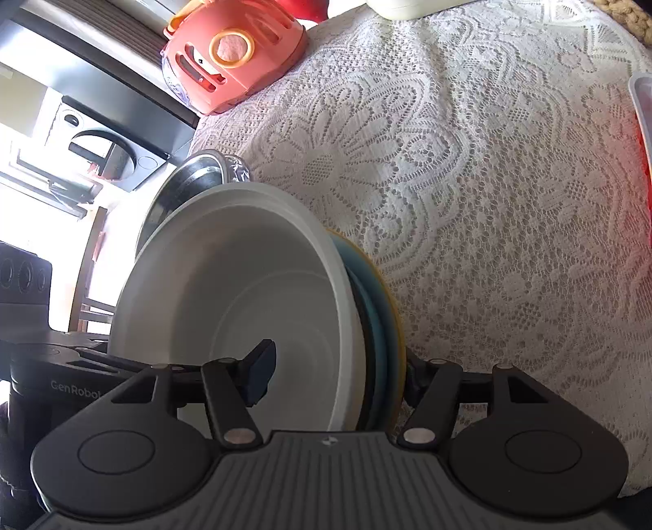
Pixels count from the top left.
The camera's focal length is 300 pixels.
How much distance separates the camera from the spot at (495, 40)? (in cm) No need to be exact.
19

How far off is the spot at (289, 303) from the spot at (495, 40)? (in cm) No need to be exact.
30

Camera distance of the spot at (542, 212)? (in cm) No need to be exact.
16

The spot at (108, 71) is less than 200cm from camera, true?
yes

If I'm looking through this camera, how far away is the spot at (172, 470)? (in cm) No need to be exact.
4

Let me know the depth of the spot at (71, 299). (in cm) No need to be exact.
31

